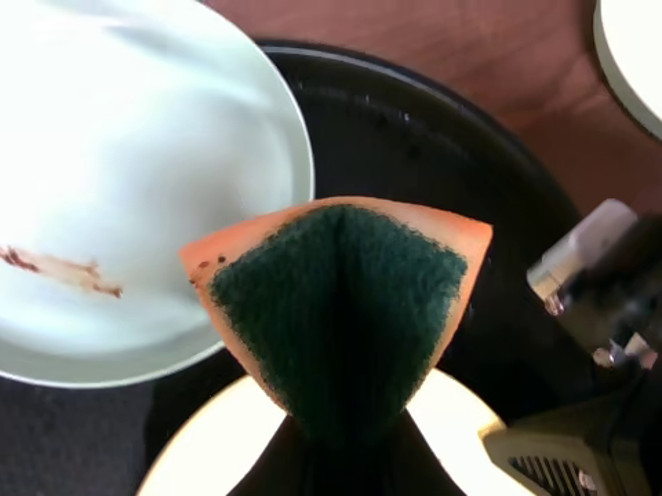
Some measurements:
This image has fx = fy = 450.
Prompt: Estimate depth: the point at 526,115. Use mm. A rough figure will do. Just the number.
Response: 272

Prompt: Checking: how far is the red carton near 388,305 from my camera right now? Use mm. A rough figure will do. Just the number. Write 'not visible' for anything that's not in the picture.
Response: not visible

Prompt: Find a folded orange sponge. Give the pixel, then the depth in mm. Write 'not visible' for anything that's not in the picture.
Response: 342,310, 72 mm

